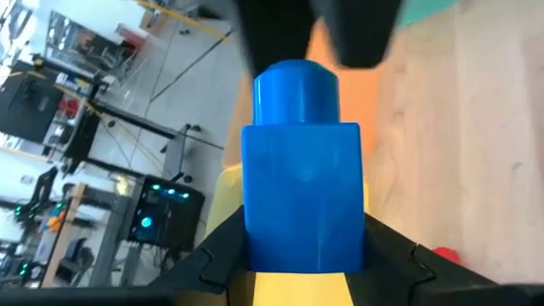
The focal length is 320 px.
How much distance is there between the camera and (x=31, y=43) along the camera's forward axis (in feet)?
13.256

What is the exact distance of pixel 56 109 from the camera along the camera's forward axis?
7.495 feet

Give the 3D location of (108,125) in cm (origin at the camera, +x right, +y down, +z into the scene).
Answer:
(-128.1, -21.4, 248.5)

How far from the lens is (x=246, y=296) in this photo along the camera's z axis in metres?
0.080

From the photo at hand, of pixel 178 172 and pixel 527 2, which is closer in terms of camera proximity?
pixel 527 2

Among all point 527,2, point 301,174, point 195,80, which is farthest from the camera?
point 195,80

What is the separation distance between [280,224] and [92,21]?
528.0 cm

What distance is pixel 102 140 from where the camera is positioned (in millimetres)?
2573

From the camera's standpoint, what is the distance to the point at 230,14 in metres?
0.128

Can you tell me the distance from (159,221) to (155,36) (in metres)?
3.918

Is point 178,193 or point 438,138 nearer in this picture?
point 438,138

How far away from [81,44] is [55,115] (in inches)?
104.35

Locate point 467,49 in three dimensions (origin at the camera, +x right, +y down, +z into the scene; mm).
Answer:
(166, -88, 277)

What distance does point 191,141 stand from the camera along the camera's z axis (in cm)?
298.9

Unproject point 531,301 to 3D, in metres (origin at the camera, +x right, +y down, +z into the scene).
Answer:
(0.029, 0.017, 0.036)

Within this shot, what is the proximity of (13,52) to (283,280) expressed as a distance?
4966 millimetres

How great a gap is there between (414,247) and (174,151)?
9.725 ft

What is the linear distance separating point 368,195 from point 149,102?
14.959ft

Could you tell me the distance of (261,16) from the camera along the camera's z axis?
0.130 meters

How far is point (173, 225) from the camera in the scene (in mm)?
2195

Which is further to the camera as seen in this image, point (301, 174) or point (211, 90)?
point (211, 90)

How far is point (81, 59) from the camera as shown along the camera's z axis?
4.378 metres

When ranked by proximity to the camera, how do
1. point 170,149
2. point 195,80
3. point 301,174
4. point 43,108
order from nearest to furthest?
point 301,174, point 43,108, point 170,149, point 195,80
